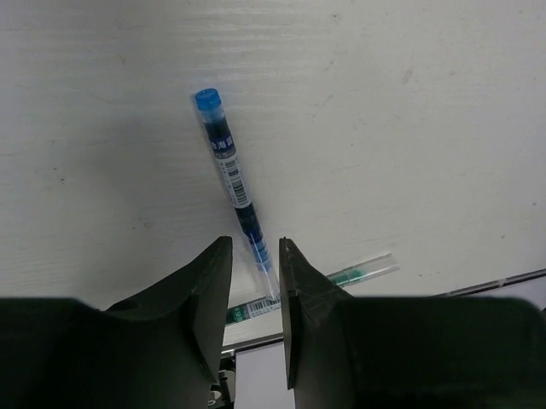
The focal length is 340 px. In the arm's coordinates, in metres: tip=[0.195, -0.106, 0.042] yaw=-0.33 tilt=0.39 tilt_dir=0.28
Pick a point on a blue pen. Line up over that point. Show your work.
Blue pen: at (230, 170)
Spot straight below the gripper: (240, 213)
Offset right in the image ~ -0.004 m
Offset up in the image ~ 0.026 m
Image right, in the arm's axes = (cos(yaw), sin(yaw)) = (cos(-0.33), sin(-0.33)) = (0.946, -0.324)
Image up, in the arm's axes = (-sin(yaw), cos(yaw)) = (0.324, 0.946)
Move = offset right * image right + offset up * image up = -0.004 * (0.946, -0.324) + 0.026 * (0.324, 0.946) = (0.005, 0.026) m
Goal = tip + move = (0.195, -0.106) + (0.005, 0.026) = (0.200, -0.080) m
Length of the move = sqrt(0.005**2 + 0.026**2) = 0.026 m
Already lined up (within 0.02 m)? 0.026 >= 0.02, so no
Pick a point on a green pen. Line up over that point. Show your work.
Green pen: at (354, 274)
Spot straight below the gripper: (240, 213)
Offset right in the image ~ 0.080 m
Offset up in the image ~ -0.079 m
Image right, in the arm's axes = (cos(yaw), sin(yaw)) = (cos(-0.33), sin(-0.33)) = (0.946, -0.324)
Image up, in the arm's axes = (-sin(yaw), cos(yaw)) = (0.324, 0.946)
Move = offset right * image right + offset up * image up = 0.080 * (0.946, -0.324) + (-0.079) * (0.324, 0.946) = (0.050, -0.101) m
Goal = tip + move = (0.195, -0.106) + (0.050, -0.101) = (0.245, -0.207) m
Length of the move = sqrt(0.050**2 + (-0.101)**2) = 0.113 m
Already lined up (within 0.02 m)? 0.113 >= 0.02, so no
